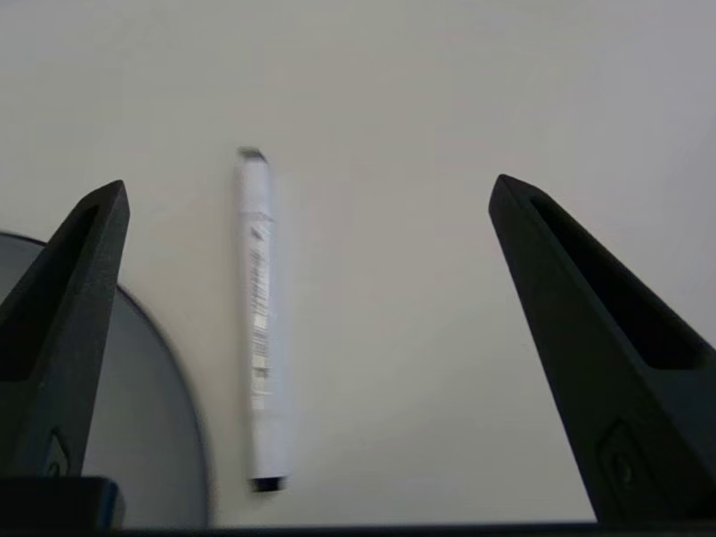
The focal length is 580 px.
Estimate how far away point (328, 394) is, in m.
0.250
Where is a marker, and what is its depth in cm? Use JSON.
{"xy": [266, 402], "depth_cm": 24.5}
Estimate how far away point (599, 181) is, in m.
0.299
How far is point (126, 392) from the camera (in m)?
0.235
